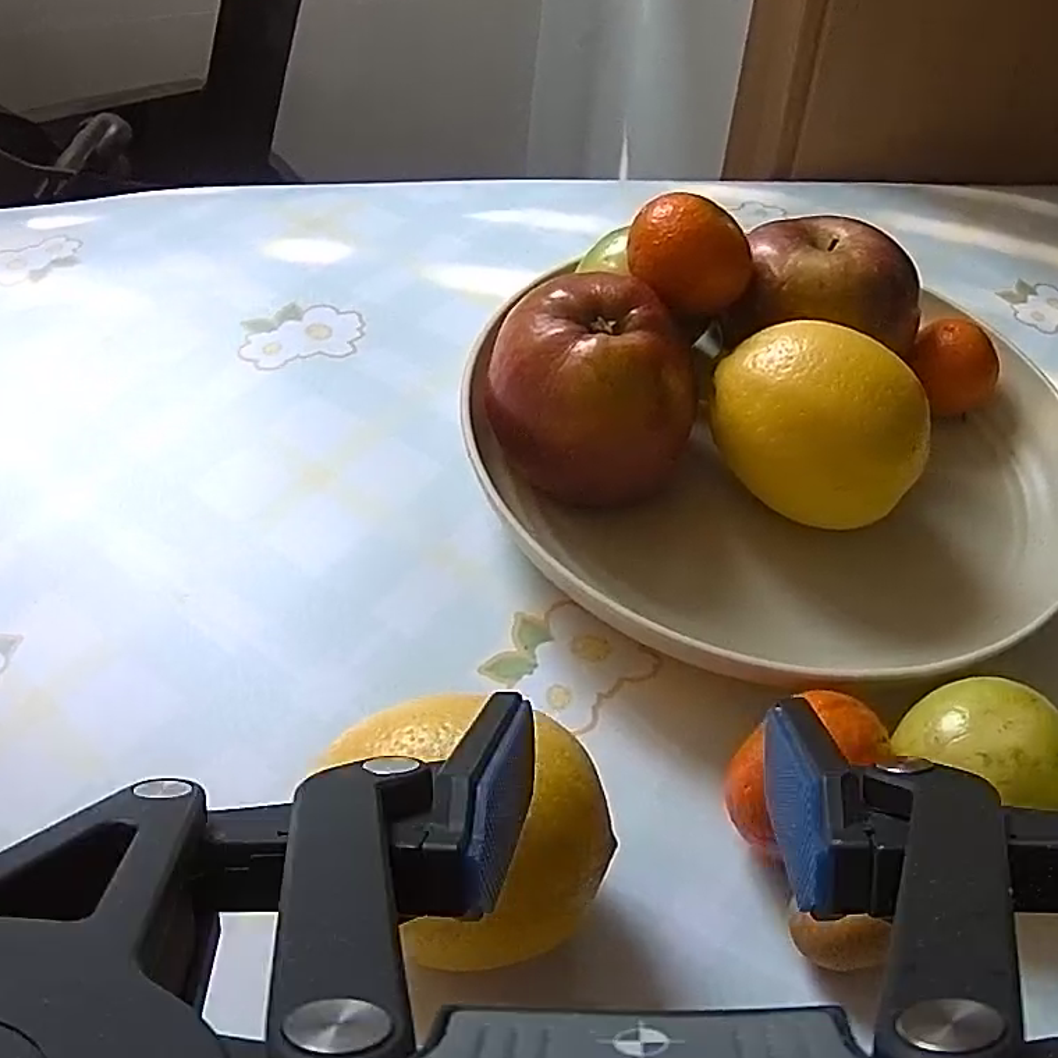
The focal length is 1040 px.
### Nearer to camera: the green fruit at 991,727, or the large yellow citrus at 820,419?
the green fruit

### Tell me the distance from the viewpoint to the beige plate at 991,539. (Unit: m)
0.310 meters

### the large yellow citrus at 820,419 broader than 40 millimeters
yes

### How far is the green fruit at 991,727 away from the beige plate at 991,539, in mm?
105 millimeters

